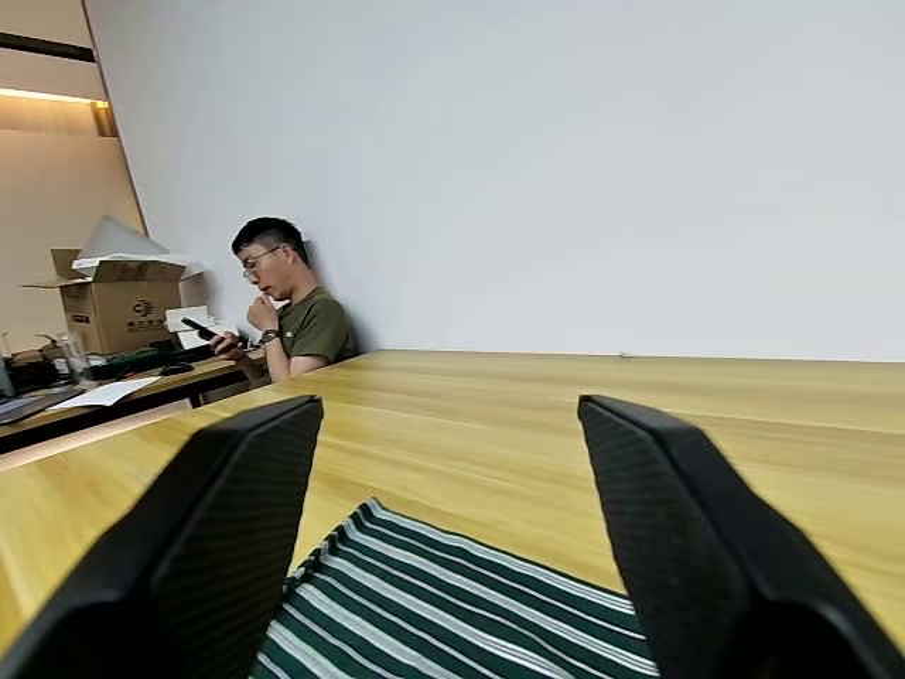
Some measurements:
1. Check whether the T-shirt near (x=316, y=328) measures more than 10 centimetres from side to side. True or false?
true
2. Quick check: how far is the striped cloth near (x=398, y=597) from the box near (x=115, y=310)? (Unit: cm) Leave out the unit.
163.1
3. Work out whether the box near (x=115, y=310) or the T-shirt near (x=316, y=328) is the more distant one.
box
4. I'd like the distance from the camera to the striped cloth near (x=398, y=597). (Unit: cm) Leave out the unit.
31.4
